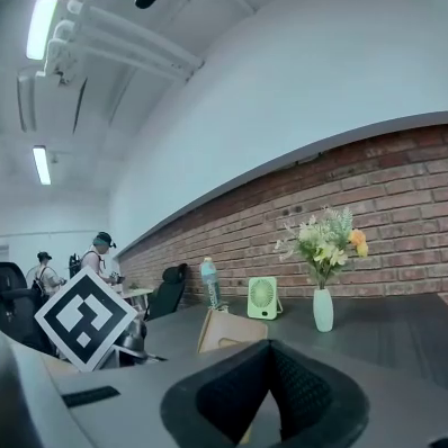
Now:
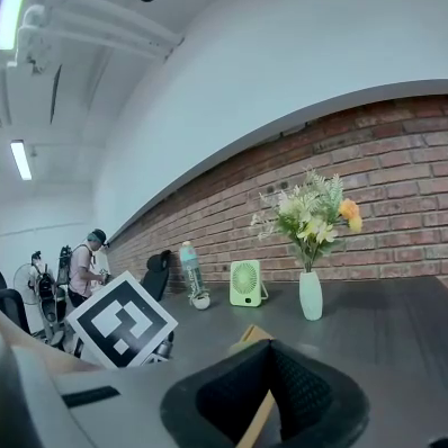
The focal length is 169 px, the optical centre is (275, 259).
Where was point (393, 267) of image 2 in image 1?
[397, 285]
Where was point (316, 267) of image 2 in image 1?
[328, 284]
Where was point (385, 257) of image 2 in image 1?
[390, 276]
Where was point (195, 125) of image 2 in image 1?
[217, 149]
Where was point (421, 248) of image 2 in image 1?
[423, 267]
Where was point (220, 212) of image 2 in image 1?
[237, 230]
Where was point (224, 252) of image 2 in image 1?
[240, 268]
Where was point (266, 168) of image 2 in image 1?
[282, 192]
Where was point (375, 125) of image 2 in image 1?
[381, 155]
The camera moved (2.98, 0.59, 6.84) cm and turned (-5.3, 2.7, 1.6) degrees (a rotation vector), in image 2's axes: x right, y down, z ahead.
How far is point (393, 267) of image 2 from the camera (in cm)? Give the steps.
In image 1: (397, 285)
Lens distortion: too large to triangulate
Estimated depth ≈ 56.8 cm
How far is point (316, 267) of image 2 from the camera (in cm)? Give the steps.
In image 1: (328, 284)
Lens distortion: small
Without the rotation = (328, 284) rotated by (5.3, -2.7, -1.6) degrees = (319, 267)
Parallax in x = 319 − 316 = 3 px, too small to triangulate
Estimated depth ≈ 71.5 cm
